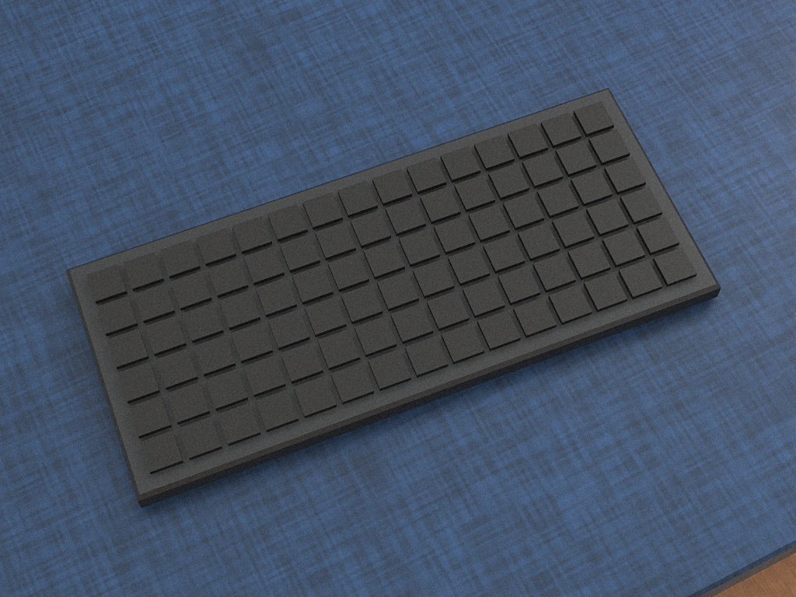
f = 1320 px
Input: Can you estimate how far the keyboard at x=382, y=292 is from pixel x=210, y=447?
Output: about 113 millimetres
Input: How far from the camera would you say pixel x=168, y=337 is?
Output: about 642 millimetres
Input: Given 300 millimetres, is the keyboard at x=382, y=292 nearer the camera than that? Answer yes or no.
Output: no
